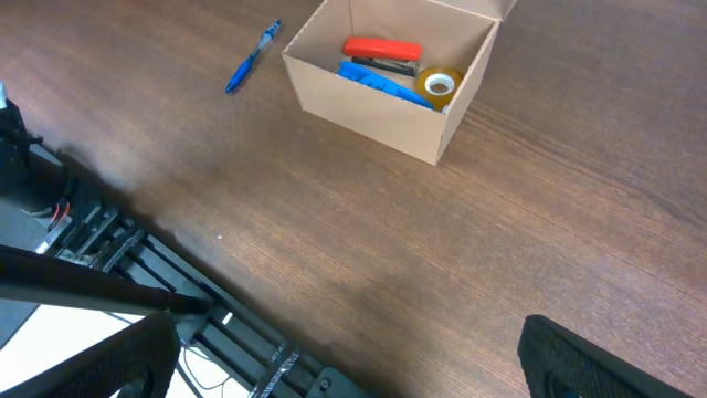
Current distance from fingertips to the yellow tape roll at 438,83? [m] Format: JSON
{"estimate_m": 0.420}
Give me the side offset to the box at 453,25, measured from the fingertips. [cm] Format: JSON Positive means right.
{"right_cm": 11.4}
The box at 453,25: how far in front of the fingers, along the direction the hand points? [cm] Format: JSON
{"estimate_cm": 37.8}
